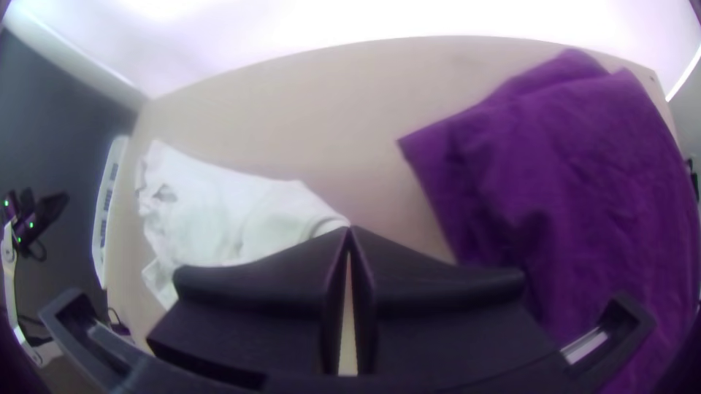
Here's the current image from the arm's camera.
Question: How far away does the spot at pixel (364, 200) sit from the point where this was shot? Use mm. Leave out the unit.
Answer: 225

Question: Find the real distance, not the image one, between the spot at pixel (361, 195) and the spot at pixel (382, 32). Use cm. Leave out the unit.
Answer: 29.4

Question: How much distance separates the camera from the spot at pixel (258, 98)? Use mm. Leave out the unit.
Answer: 328

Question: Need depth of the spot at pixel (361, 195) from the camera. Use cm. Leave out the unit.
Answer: 22.7

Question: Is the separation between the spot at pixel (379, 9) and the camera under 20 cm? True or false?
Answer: false

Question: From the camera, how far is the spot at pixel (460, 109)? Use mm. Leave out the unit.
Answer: 215

